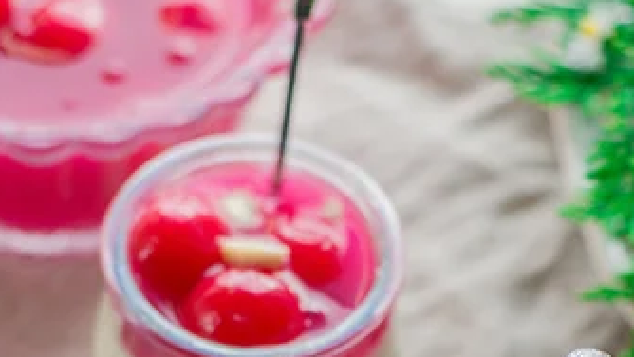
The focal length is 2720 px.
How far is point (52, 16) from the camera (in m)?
0.65
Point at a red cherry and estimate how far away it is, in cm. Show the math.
Location: (243, 308)
Edge pixels: (185, 304), (302, 316)
Size in the image = sqrt((302 - 185)^2 + (316 - 304)^2) = 118 px
True size ≈ 2.4 cm
Depth = focal length * true size / size in the image = 2720 * 2.4 / 118 = 55.3 cm
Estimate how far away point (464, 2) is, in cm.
71.8
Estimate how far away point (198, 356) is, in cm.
55.5
